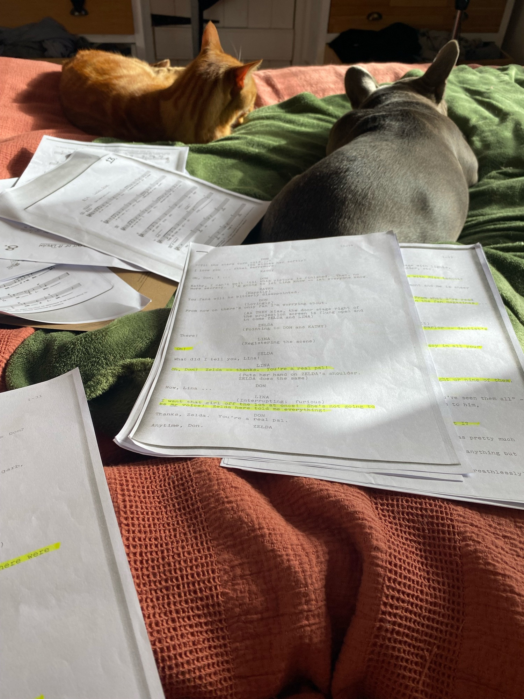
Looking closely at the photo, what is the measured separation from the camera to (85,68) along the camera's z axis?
120 cm

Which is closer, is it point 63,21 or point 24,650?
point 24,650

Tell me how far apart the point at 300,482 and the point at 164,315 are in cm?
27

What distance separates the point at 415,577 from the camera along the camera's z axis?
0.31 m

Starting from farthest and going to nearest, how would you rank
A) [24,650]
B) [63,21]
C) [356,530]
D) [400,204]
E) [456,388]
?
[63,21], [400,204], [456,388], [356,530], [24,650]

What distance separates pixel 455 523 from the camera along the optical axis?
332 mm

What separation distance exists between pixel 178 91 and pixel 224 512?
3.70ft

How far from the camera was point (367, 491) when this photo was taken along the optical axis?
14.3 inches

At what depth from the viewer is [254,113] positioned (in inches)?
48.7

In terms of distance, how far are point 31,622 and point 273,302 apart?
0.35 m

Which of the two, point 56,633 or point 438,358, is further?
point 438,358

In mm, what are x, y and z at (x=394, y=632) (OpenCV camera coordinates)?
(86, 183, 295)

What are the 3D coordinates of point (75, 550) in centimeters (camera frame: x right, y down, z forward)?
(-12, 13, 30)

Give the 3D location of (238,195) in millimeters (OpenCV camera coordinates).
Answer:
(-44, -285, 845)

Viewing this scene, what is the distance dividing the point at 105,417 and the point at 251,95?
3.64ft

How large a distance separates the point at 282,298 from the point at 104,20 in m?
2.38

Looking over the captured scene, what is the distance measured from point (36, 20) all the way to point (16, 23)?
0.31ft

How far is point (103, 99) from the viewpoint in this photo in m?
1.12

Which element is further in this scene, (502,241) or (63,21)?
(63,21)

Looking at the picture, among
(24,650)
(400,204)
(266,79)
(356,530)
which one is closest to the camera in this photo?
(24,650)

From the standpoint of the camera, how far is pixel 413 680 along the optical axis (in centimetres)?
29

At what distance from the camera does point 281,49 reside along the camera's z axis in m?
2.72

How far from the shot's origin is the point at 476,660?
29 centimetres
